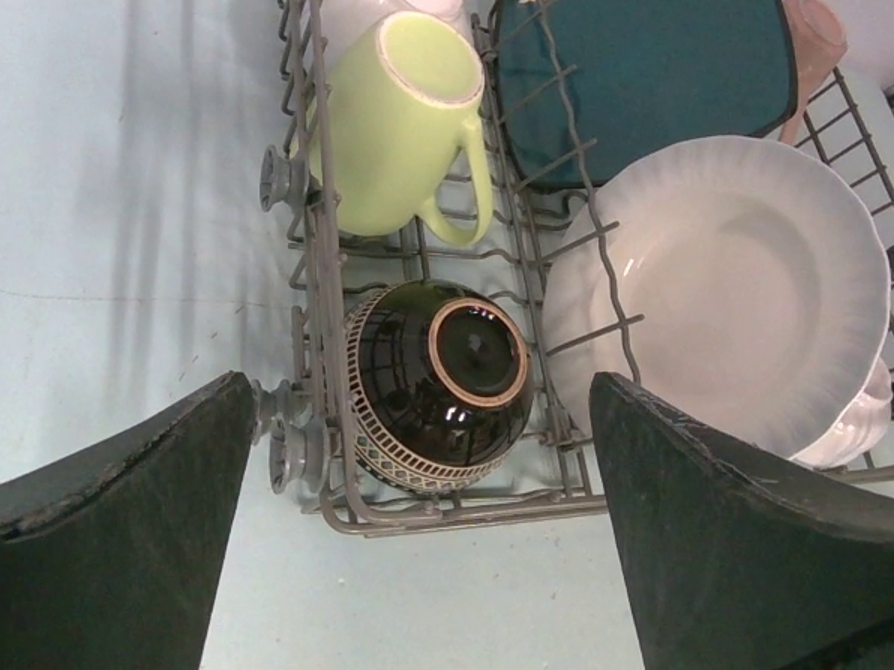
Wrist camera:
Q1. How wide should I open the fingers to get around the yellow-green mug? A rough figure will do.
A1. 7 cm

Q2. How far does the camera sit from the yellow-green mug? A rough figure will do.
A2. 29 cm

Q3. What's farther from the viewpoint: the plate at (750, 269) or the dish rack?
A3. the plate

